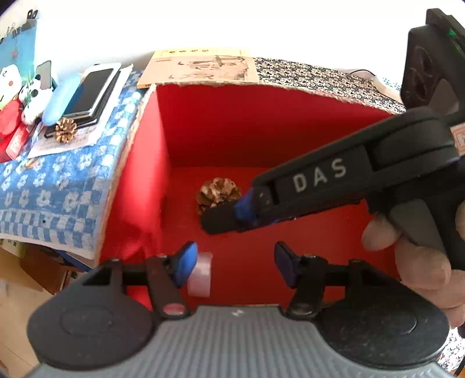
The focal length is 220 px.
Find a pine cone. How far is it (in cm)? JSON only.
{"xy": [218, 190], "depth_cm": 21.4}
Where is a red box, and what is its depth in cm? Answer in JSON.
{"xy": [196, 134], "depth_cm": 22.6}
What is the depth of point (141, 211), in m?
0.159
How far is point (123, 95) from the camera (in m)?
0.370
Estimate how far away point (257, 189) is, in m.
0.078
